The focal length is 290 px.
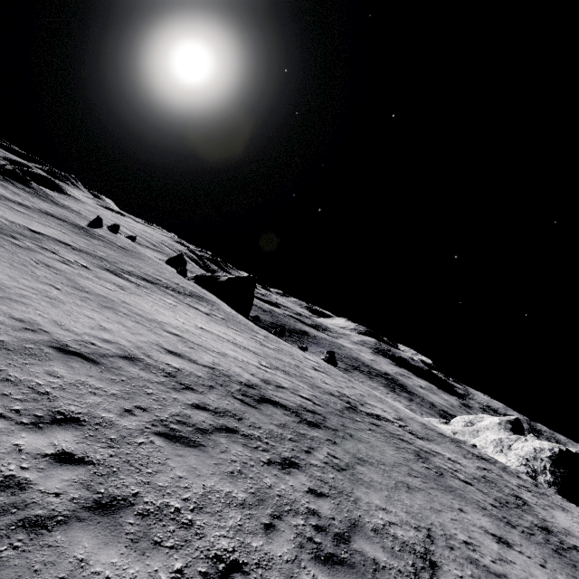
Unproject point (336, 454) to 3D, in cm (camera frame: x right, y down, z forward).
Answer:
(175, 608, 1066)

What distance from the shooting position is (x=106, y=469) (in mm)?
5156

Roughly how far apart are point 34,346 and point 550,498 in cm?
3313

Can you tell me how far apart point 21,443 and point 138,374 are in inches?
161

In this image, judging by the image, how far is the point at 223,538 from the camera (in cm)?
500

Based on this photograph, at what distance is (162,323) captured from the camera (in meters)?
15.4

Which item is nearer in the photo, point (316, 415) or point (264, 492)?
point (264, 492)

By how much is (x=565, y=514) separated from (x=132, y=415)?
91.2 feet

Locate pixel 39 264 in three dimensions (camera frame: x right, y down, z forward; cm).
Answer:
(-1239, -123, 1434)

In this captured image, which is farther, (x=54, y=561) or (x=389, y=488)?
(x=389, y=488)

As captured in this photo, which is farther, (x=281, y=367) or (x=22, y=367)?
(x=281, y=367)

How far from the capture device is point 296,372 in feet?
65.9

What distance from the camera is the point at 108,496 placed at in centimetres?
469

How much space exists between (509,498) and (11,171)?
67.2m

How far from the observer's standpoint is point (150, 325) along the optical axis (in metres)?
14.1

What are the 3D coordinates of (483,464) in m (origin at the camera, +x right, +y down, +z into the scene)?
(14.24, 12.85, 21.25)

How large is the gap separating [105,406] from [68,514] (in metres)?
2.88

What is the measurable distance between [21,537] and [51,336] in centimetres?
634

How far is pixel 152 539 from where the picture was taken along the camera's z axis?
173 inches

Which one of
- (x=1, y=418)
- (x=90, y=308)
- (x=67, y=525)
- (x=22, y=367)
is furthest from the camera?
(x=90, y=308)

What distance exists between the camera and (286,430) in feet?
34.4

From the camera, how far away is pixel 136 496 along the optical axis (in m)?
4.94

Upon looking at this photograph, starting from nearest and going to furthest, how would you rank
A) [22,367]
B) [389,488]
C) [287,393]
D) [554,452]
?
[22,367]
[389,488]
[287,393]
[554,452]
